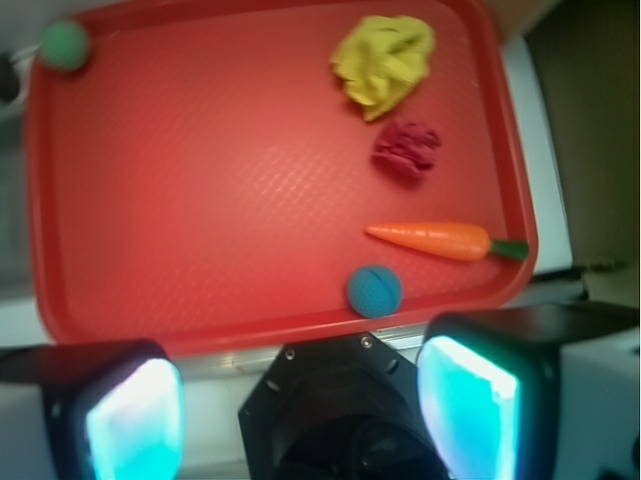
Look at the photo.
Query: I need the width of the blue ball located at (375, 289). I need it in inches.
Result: 1.5 in
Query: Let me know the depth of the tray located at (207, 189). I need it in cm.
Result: 26.5 cm
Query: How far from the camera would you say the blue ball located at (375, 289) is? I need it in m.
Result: 0.232 m
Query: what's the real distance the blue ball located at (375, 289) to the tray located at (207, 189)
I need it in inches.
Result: 6.0 in
